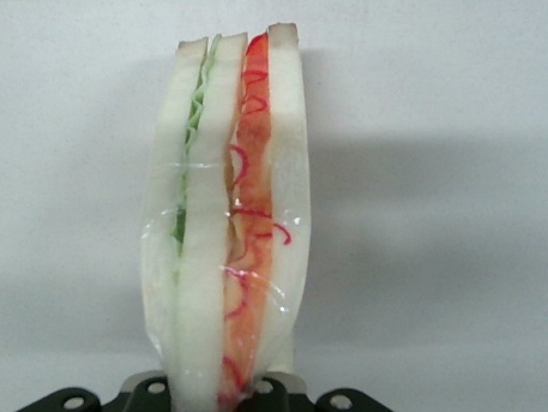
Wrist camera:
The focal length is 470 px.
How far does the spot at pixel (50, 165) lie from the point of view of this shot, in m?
0.224 metres
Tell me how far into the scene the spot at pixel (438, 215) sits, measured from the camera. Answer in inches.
9.3 inches
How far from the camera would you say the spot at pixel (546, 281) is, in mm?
249 millimetres
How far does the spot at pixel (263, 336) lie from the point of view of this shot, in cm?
11.6 centimetres
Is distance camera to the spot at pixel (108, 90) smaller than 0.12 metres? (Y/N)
N
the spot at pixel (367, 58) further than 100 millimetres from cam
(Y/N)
Y
